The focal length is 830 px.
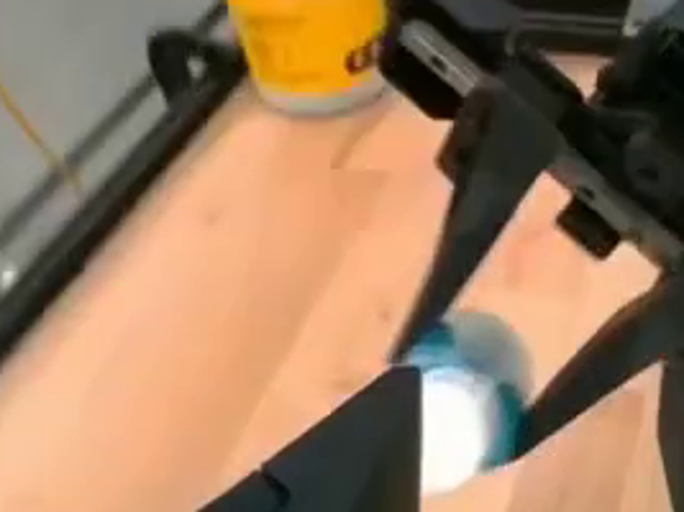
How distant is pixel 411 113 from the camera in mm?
585

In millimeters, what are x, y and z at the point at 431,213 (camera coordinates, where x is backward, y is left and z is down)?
(-509, -57, -26)

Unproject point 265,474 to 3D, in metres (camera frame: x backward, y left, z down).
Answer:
(-0.076, 0.007, 0.020)

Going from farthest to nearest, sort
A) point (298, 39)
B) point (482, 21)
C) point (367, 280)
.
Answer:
point (298, 39), point (367, 280), point (482, 21)

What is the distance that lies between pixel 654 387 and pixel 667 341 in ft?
0.64

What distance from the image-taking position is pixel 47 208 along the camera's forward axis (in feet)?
6.73

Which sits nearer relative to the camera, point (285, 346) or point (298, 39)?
point (285, 346)

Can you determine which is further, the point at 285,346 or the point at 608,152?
the point at 285,346

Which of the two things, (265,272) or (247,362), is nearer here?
(247,362)

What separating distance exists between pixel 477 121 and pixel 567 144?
27 mm

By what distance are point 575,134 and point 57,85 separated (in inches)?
95.32

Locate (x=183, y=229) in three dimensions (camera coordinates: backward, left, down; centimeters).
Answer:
(-54.8, 9.8, -1.7)

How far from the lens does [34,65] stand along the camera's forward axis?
2.56m

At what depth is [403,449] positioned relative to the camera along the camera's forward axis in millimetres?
87

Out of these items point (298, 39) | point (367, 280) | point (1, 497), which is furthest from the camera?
point (298, 39)

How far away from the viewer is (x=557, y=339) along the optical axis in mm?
423

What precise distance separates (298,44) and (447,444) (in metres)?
0.41

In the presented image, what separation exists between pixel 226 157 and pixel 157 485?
250 mm

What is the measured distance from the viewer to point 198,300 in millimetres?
500

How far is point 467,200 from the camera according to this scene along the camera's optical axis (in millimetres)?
224

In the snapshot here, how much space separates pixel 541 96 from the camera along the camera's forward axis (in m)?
0.23

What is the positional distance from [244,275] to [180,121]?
0.16 meters

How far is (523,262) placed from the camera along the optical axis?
0.47m
